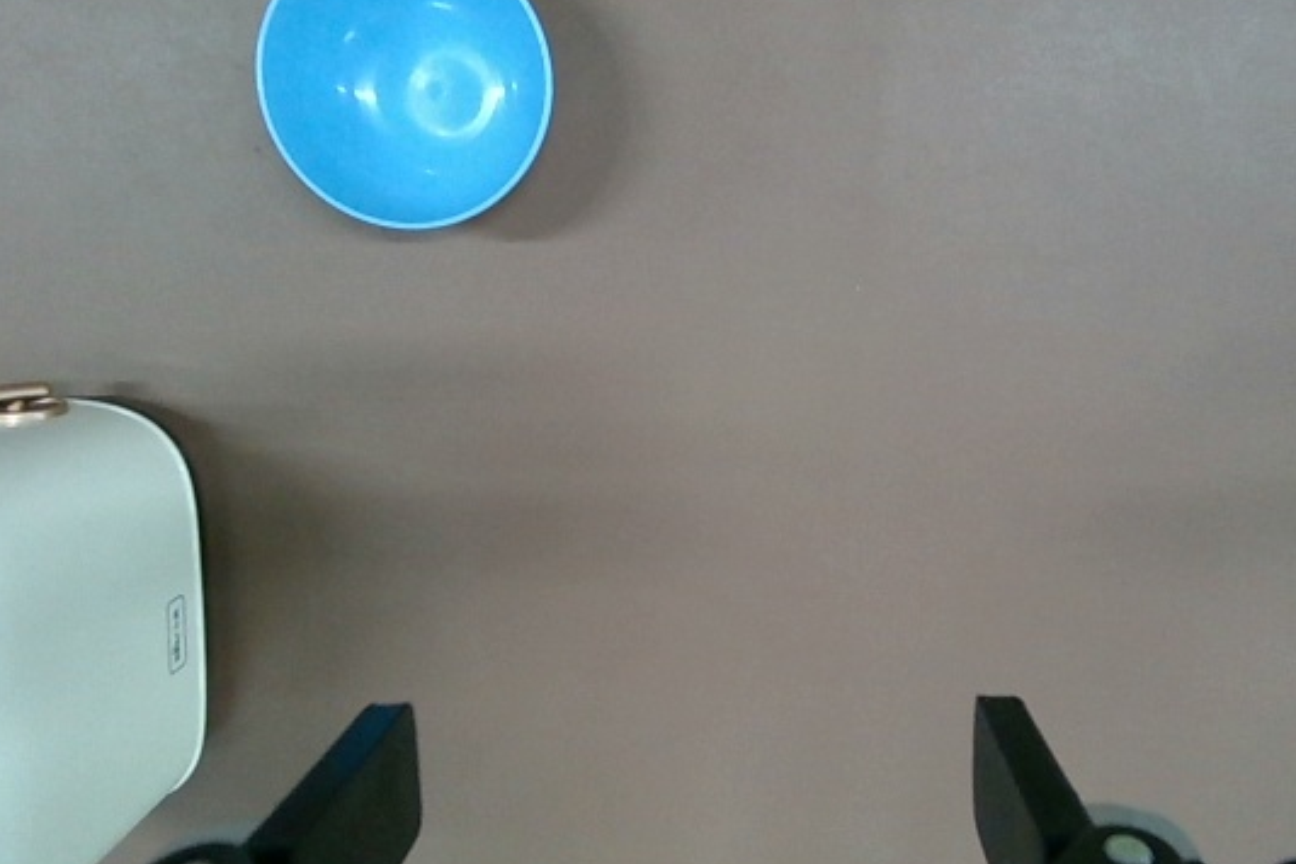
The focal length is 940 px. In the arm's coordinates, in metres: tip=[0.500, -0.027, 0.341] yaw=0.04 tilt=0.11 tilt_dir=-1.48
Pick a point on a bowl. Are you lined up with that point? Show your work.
Bowl: at (404, 61)
Where the gripper would land: (737, 354)
Gap right in the image ≈ -0.162 m
Gap up in the image ≈ 0.154 m
Image right, in the arm's axes = (cos(yaw), sin(yaw)) = (cos(0.04), sin(0.04)) = (0.999, 0.040)
Image up, in the arm's axes = (-sin(yaw), cos(yaw)) = (-0.040, 0.999)
Move = gap right × image right + gap up × image up = -0.162 × (0.999, 0.040) + 0.154 × (-0.040, 0.999) = (-0.168, 0.147) m
Target = tip + move = (0.500, -0.027) + (-0.168, 0.147) = (0.332, 0.120) m
Distance to move = √((-0.168)² + 0.147²) = 0.223 m
Lined up (within 0.02 m)? 0.223 ≥ 0.02, so no
